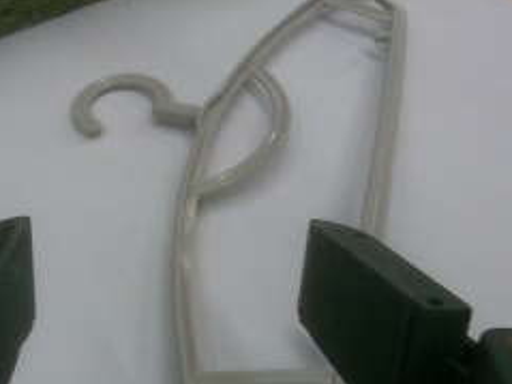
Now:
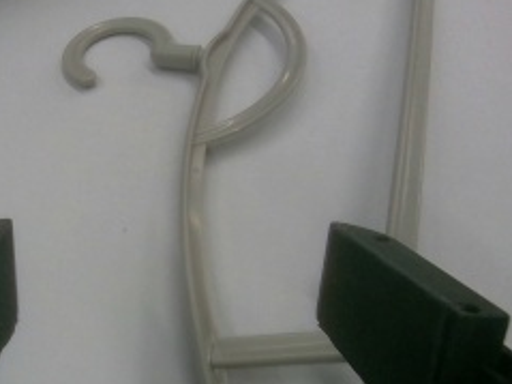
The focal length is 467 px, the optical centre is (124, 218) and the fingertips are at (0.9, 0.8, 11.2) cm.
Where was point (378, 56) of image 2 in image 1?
[353, 123]
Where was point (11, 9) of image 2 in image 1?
[26, 58]
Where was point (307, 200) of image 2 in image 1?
[287, 250]
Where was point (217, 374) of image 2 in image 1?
out of view
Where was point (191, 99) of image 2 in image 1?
[187, 153]
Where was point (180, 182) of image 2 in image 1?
[174, 228]
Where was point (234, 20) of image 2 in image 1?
[228, 83]
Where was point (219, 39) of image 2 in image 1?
[214, 100]
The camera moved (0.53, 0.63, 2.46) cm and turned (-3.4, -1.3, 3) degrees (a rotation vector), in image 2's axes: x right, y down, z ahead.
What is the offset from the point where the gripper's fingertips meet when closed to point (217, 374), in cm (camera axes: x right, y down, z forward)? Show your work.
Same point in image 1: out of view, so can't triangulate
Depth ≈ 16.1 cm
Right of the camera = (x − centre x) × depth ÷ focal length = (217 − 124) × 16.1 ÷ 467 = 3.2 cm
Down from the camera = (y − centre y) × depth ÷ focal length = (374 − 218) × 16.1 ÷ 467 = 5.4 cm
Offset = (right, down, depth) − fingertips = (3.2, 5.4, 16.1) − (0.9, 0.8, 11.2) = (2.3, 4.6, 4.9) cm
Between the fingers? no
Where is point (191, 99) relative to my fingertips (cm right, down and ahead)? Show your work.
Same point in image 1: (187, 153)
Lens distortion: small
With the camera's turn undone = (187, 153) rotated by (3.4, 1.3, -3) degrees = (194, 121)
Disparity in y = 121 − 99 = 22 px
Pixels from centre = 121 − 218 = -97 px
Depth = (focal length × move down − pixels from centre × move ahead) ÷ disparity = (467 × 0.63 − (-97) × 2.46) ÷ 22 = (294.21 − (-238.62)) ÷ 22 = 532.83 ÷ 22 = 24.2 cm
Right of the camera = (x − centre x) × depth ÷ focal length = (191 − 124) × 24.2 ÷ 467 = 3.5 cm
Down from the camera = (y − centre y) × depth ÷ focal length = (99 − 218) × 24.2 ÷ 467 = -6.2 cm
Offset = (right, down, depth) − fingertips = (3.5, -6.2, 24.2) − (0.9, 0.8, 11.2) = (2.6, -7.0, 13.0) cm
Between the fingers? no
